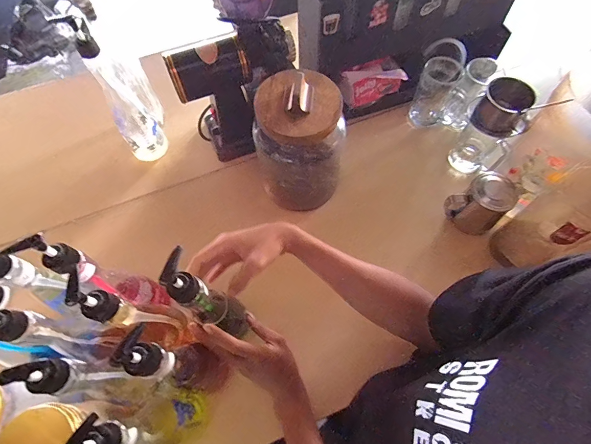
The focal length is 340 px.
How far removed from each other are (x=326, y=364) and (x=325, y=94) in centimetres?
40.3

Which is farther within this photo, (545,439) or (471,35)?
(471,35)

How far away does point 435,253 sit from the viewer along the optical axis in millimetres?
647

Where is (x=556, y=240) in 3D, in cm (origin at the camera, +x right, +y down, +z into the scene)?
(36.3, 2.5, 47.6)

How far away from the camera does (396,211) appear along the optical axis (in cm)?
68.9

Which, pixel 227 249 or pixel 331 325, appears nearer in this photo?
pixel 227 249

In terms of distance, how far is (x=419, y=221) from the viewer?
2.216 ft

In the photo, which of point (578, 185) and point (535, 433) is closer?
point (535, 433)

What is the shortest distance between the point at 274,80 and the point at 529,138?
41.5 cm

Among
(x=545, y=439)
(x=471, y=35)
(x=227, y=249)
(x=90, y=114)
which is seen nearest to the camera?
(x=545, y=439)

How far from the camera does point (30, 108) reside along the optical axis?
78.4 centimetres

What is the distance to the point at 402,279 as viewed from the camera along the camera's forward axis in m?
0.480

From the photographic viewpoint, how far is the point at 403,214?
686mm

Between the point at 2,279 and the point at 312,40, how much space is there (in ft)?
1.905

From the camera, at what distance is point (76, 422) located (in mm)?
372

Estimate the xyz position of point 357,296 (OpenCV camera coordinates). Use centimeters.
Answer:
(8.9, 10.8, 49.2)

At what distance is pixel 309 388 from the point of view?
1.662 feet

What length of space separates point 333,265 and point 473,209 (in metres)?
0.284

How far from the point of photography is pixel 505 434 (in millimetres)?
242

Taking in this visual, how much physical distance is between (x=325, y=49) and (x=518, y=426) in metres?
0.594

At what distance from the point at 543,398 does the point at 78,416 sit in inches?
17.63

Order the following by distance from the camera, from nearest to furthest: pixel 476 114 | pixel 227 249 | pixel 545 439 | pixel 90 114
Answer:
pixel 545 439, pixel 227 249, pixel 476 114, pixel 90 114

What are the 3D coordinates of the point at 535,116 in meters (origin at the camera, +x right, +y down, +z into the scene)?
(0.355, -0.156, 0.506)
